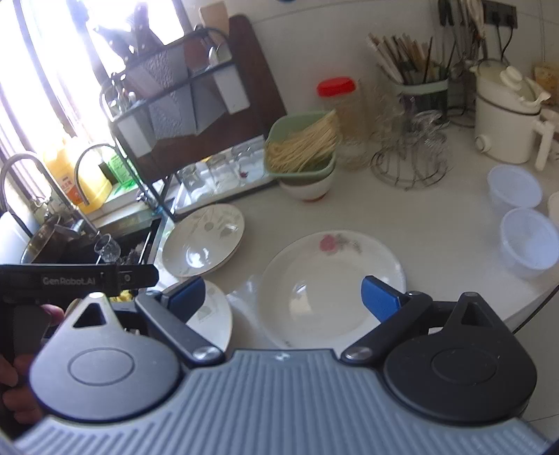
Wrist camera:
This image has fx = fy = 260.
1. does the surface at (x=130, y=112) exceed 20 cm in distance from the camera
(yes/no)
Yes.
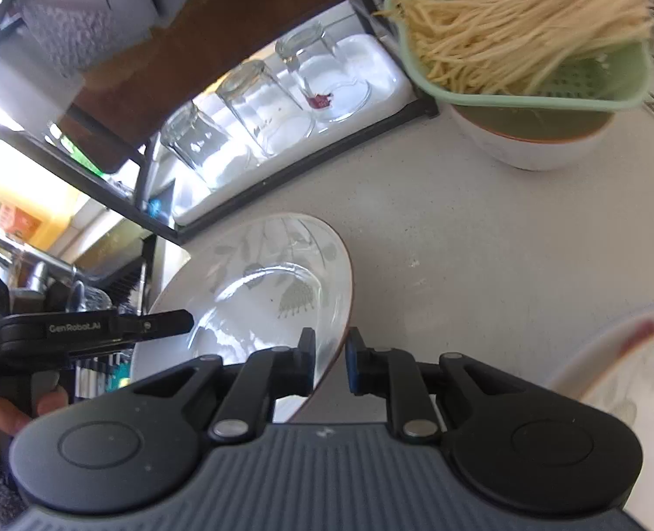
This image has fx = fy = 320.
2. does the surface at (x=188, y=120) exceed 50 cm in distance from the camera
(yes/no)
No.
